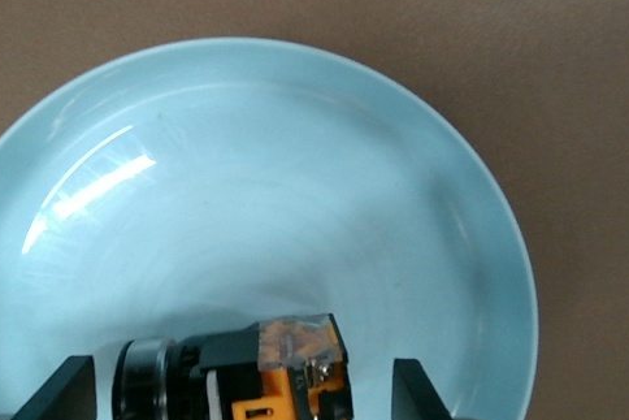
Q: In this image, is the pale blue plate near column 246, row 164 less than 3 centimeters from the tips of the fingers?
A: no
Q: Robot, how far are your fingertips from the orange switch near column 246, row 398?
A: Approximately 28 millimeters.
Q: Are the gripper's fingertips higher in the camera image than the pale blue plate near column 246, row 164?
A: No.
